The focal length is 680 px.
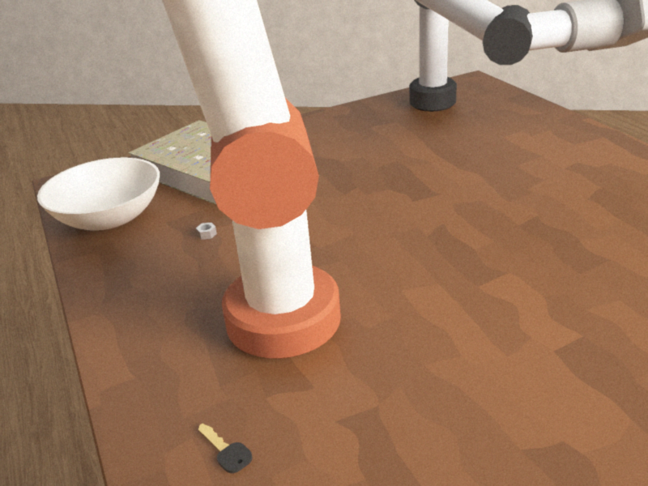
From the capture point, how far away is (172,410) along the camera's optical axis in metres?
0.550

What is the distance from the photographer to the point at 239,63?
471mm

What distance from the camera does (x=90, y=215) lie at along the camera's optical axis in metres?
0.753

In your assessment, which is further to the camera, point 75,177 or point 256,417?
point 75,177

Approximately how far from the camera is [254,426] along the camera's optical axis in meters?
0.529

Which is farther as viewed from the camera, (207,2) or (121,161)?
(121,161)

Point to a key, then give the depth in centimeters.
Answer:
(228, 451), 50.6 centimeters

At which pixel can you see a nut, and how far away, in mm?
(206, 231), 765 mm

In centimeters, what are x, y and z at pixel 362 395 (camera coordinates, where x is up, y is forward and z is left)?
(-12.3, 54.8, -3.1)

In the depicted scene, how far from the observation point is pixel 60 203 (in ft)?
2.709

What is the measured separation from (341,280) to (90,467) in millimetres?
1281

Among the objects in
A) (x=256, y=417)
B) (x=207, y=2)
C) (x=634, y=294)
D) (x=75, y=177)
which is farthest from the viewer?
(x=75, y=177)

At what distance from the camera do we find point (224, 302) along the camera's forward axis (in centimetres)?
61.0

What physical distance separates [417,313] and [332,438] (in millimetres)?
165

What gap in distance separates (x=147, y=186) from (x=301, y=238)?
0.352 metres

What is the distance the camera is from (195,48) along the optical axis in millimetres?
466

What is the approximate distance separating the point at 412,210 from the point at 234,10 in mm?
391

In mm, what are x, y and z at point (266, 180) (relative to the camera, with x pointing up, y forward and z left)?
(47, 506, 43)

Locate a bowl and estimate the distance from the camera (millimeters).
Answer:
[100, 193], 863 millimeters

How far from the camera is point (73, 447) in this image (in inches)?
68.87
